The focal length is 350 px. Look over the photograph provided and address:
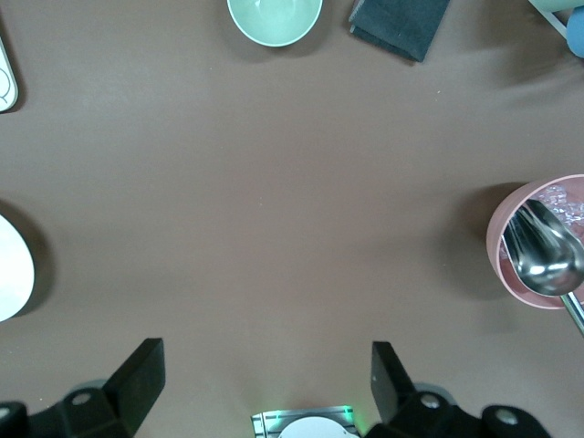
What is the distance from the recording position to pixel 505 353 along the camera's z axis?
633 mm

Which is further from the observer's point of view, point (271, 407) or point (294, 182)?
point (271, 407)

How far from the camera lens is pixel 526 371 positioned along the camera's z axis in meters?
0.644

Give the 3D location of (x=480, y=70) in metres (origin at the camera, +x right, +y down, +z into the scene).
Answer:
(0.269, -0.217, 0.506)

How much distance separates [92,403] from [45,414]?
16mm

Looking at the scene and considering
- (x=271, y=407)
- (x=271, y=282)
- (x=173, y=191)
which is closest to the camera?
(x=173, y=191)

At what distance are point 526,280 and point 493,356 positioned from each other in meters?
0.199

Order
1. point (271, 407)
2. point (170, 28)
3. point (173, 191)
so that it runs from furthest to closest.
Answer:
point (271, 407) > point (173, 191) > point (170, 28)

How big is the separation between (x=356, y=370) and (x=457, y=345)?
0.187 meters

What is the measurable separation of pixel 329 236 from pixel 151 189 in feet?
0.963

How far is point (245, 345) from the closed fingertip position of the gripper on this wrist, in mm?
504

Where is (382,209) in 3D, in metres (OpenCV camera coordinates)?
(0.141, -0.018, 0.563)

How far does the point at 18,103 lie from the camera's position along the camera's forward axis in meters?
0.523

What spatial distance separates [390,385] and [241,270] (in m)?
0.491

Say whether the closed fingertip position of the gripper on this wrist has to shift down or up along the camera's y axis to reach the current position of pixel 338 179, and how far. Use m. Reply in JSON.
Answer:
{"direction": "up", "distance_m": 0.124}

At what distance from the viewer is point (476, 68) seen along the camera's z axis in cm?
50.5

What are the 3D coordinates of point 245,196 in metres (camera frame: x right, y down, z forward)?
(-0.077, -0.038, 0.559)

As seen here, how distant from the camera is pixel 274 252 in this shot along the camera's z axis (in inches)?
23.00

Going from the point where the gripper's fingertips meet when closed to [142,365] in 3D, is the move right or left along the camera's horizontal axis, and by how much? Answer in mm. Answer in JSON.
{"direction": "left", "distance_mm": 45}

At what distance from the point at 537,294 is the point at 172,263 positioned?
56.7 cm

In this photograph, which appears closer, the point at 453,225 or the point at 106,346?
the point at 453,225

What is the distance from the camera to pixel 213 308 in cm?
61.4

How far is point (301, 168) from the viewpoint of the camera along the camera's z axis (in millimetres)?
546

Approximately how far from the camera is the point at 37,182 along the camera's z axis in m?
0.556

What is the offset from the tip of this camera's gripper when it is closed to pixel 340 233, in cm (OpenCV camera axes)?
(8.6, -3.9, 41.1)

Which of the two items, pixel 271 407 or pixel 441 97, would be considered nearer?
pixel 441 97

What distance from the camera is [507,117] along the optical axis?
0.523 metres
